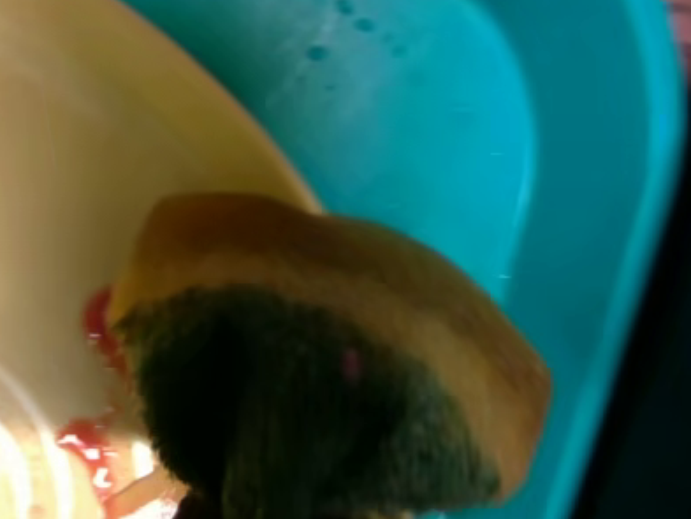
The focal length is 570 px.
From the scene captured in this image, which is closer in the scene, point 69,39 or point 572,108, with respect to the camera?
point 69,39

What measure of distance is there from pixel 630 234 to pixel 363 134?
0.049 metres

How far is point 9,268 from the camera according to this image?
0.282 feet

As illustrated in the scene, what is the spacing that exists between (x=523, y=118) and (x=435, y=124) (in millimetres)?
16

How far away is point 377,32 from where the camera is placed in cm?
9.1

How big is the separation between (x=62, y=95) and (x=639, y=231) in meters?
0.096

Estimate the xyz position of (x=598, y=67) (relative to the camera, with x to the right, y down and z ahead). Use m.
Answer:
(0.039, -0.030, 0.095)

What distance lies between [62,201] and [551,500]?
0.106m

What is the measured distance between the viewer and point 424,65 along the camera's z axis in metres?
0.094

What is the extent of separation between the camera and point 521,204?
0.107 m

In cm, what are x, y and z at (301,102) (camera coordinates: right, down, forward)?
(-0.7, -2.5, 9.1)

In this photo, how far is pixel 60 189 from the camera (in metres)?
0.084

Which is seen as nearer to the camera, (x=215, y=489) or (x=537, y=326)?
(x=215, y=489)

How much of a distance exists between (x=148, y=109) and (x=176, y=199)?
1.5cm

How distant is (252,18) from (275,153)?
21mm

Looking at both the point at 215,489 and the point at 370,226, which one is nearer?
the point at 215,489

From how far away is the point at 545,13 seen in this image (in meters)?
0.093

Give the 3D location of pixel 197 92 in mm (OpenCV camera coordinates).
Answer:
(-23, -26, 85)

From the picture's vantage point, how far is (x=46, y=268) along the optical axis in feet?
0.286

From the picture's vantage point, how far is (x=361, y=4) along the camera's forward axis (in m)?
0.089

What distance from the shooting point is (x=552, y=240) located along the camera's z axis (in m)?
0.108
